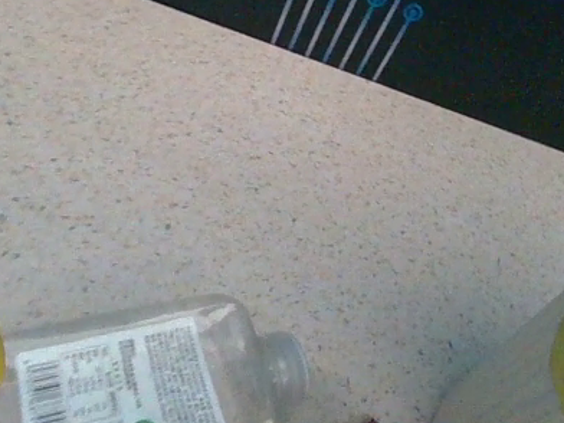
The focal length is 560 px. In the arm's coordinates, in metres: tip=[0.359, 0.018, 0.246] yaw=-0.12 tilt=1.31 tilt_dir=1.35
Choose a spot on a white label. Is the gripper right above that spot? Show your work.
White label: pixel (144, 402)
Going straight down, the gripper lands: below the image
Error right in the image ≈ 0.000 m
Error up in the image ≈ 0.056 m
Image right, in the arm's axes = (cos(yaw), sin(yaw)) = (cos(-0.12), sin(-0.12)) = (0.993, -0.120)
Image up, in the arm's axes = (-sin(yaw), cos(yaw)) = (0.120, 0.993)
Move = error right × image right + error up × image up = 0.000 × (0.993, -0.120) + 0.056 × (0.120, 0.993) = (0.007, 0.056) m
New position = tip + move = (0.359, 0.018) + (0.007, 0.056) = (0.366, 0.074) m
Length of the move = √(0.007² + 0.056²) = 0.056 m
Lined up (within 0.02 m)? 0.056 ≥ 0.02, so no
